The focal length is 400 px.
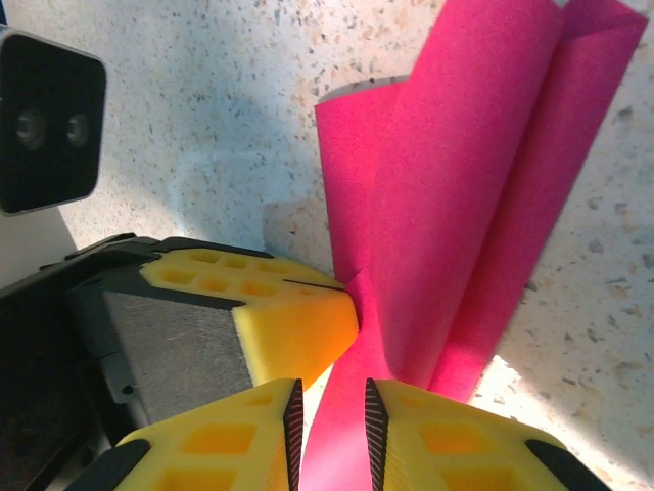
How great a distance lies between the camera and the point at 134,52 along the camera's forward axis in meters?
0.21

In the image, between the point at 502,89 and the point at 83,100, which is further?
the point at 83,100

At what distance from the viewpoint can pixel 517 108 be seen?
7.6cm

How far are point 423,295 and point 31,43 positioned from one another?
0.369 feet

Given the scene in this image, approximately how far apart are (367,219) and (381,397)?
0.05 m

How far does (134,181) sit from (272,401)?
22.9 centimetres

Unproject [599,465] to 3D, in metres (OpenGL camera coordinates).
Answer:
(0.058, -0.046, -0.085)

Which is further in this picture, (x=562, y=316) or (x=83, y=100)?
(x=83, y=100)

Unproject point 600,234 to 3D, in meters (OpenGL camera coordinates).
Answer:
(0.051, 0.003, -0.075)

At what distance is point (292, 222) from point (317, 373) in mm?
55

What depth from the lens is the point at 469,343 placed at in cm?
9.9

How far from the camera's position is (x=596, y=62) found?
0.225 ft

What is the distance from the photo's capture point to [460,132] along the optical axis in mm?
83

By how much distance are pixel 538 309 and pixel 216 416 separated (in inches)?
2.74

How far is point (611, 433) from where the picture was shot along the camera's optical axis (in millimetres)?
81

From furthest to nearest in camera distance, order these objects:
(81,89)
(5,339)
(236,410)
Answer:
(81,89), (5,339), (236,410)

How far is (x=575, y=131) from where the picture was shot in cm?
7.3

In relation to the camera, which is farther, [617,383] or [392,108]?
[392,108]

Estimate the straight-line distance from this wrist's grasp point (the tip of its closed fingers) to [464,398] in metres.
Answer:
0.04

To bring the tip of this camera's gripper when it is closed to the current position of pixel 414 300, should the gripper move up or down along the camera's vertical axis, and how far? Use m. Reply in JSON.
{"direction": "up", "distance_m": 0.022}

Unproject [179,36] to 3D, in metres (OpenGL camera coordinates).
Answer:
(-0.065, 0.094, -0.174)

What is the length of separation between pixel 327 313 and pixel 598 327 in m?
0.07

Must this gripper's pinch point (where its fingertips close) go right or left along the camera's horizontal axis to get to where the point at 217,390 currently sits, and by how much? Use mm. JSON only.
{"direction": "left", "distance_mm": 31}

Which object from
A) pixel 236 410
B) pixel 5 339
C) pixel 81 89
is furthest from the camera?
pixel 81 89

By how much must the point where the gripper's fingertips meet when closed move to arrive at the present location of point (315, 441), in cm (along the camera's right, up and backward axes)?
(-0.7, -4.1, -6.3)

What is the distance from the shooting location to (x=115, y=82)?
0.802 feet

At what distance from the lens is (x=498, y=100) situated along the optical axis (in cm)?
7.7
